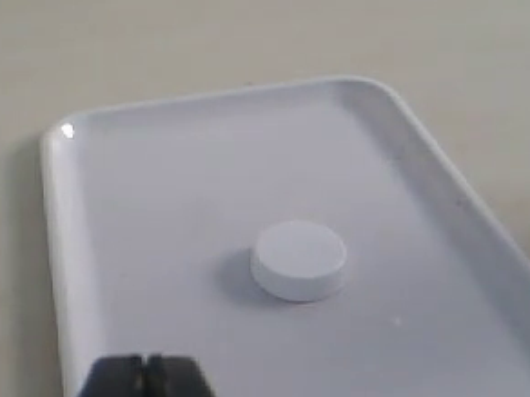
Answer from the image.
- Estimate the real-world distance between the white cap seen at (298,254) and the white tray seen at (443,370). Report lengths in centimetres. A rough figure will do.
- 7 centimetres
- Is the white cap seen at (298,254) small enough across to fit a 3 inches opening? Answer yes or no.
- Yes
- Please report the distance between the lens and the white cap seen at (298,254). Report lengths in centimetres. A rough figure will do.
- 38 centimetres
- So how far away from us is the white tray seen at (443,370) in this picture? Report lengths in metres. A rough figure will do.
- 0.34 metres
